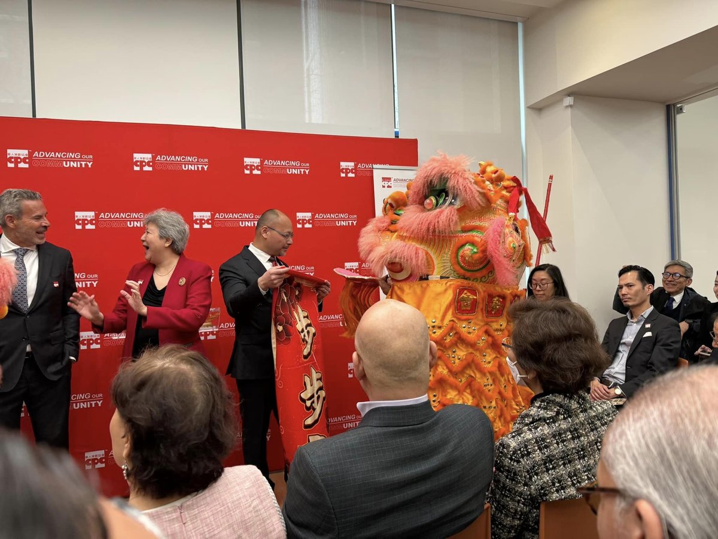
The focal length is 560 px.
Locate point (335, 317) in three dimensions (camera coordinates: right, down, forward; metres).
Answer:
(-0.19, 0.38, 4.44)

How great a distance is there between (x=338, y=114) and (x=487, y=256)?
262 cm

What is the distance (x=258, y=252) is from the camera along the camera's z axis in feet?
11.2

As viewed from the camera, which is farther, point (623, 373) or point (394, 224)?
point (623, 373)

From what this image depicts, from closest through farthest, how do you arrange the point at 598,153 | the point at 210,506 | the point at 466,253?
the point at 210,506
the point at 466,253
the point at 598,153

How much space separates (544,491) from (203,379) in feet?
3.03

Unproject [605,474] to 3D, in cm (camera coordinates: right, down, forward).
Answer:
(32, 26, 72)

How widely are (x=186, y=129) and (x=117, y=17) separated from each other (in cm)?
97

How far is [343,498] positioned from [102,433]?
3133 millimetres

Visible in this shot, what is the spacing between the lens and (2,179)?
3611 millimetres

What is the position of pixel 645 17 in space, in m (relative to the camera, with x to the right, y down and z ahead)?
(2.19, -1.93, 4.25)

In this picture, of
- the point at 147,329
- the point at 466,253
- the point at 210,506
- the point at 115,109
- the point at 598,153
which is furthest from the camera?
the point at 598,153

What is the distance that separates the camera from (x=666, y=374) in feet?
2.52

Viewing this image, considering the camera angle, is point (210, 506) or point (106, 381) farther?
point (106, 381)

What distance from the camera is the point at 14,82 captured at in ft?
12.6

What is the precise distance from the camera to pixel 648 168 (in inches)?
212

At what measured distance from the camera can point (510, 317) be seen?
225 cm

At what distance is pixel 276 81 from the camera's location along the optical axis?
14.9 feet

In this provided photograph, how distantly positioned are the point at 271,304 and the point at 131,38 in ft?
7.78

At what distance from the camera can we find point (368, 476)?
4.07ft

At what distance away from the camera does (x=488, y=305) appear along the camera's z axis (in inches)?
104

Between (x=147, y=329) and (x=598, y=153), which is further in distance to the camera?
(x=598, y=153)

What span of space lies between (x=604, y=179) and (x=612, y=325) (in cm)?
177
